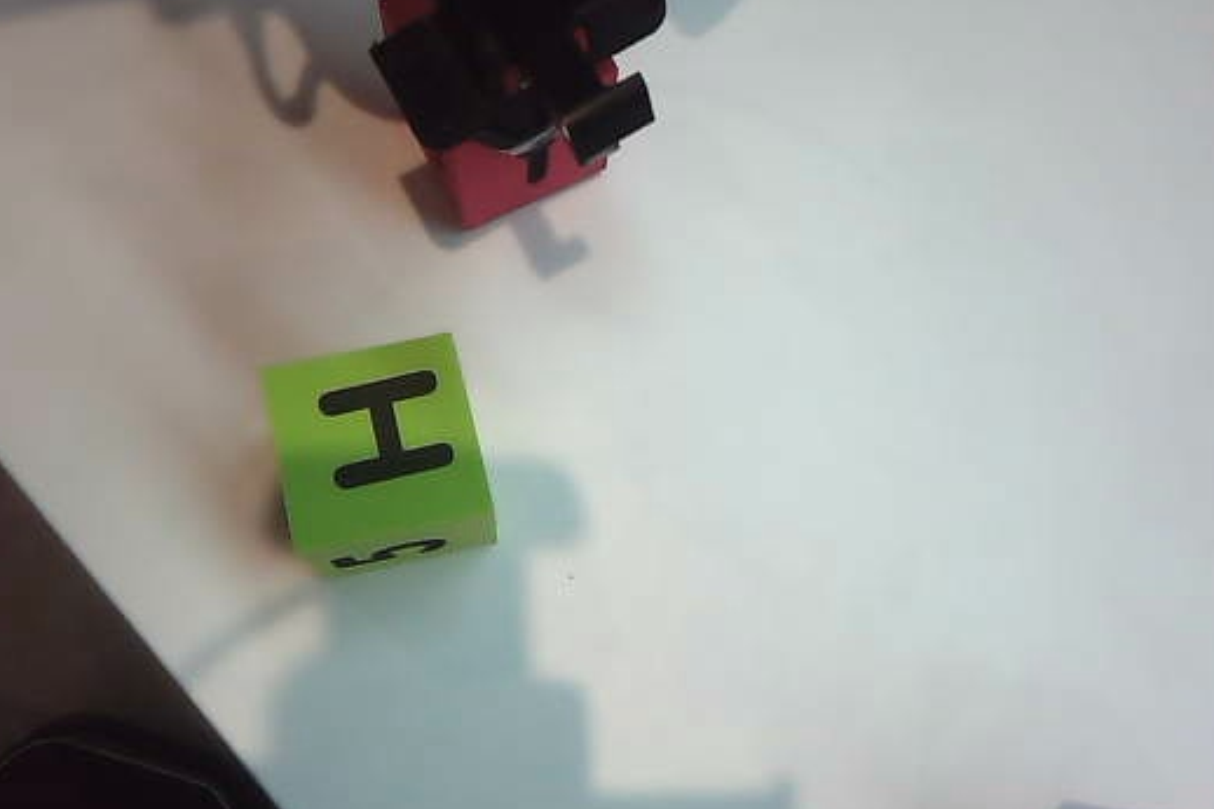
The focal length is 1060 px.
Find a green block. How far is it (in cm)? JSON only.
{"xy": [378, 444], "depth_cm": 27.2}
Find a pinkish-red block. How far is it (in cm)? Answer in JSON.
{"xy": [486, 184], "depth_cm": 31.8}
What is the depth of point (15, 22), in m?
0.34
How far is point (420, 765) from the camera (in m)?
0.30
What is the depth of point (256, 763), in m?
0.30
